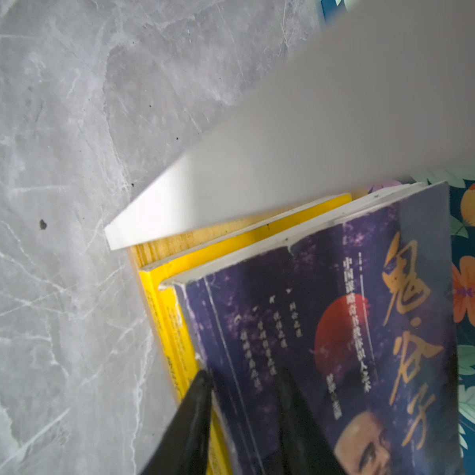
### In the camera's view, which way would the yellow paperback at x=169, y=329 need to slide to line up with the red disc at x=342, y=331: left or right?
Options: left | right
right

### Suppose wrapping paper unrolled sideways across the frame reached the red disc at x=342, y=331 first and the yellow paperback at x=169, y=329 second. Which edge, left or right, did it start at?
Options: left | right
right

